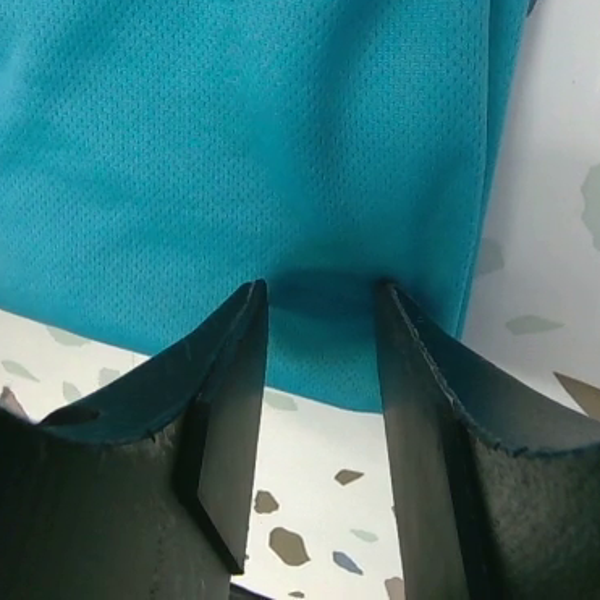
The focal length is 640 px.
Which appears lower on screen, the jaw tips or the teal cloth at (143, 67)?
The jaw tips.
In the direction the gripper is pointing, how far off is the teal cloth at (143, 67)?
Roughly 28 mm.
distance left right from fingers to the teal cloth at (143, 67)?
37 mm to the left.
